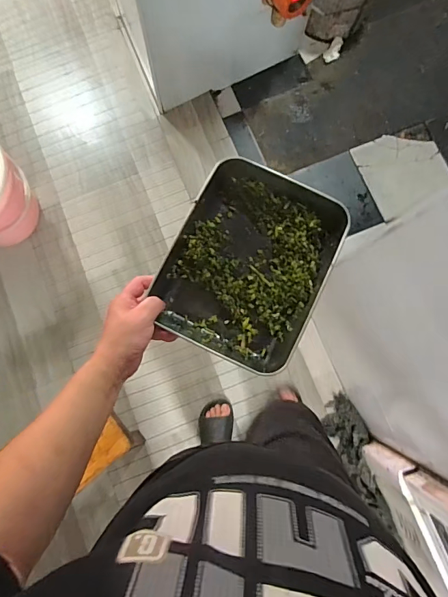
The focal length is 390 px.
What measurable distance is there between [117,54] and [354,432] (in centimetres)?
158.4

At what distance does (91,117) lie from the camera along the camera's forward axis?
4.645 feet

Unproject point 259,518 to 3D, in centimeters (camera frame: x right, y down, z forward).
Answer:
(2.4, 16.0, 30.1)

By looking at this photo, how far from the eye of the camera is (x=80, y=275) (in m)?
1.34

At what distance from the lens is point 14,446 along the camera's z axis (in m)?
0.38

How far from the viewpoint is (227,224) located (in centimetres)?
53.7

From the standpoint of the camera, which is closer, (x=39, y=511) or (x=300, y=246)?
(x=39, y=511)

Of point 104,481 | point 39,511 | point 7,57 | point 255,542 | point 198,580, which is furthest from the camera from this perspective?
point 7,57

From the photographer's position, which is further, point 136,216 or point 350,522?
point 136,216

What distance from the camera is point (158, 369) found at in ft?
4.33

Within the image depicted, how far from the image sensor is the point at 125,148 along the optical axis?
1.41m

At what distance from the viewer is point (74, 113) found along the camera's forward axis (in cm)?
141.8

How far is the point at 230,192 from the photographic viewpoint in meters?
0.53

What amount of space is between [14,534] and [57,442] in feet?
0.27

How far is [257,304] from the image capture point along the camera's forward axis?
1.774 feet

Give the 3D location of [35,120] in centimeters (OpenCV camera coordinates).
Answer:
(-71.8, -68.0, 141.2)

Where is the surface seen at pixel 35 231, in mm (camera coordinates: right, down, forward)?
(-680, -243, 1350)

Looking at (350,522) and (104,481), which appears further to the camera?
(104,481)

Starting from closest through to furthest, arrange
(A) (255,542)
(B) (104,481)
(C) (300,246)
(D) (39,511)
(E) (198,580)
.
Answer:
(E) (198,580) < (A) (255,542) < (D) (39,511) < (C) (300,246) < (B) (104,481)

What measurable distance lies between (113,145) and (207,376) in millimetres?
902

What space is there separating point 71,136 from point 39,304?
644 millimetres

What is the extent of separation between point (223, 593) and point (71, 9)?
1.88m

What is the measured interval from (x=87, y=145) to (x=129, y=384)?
885mm
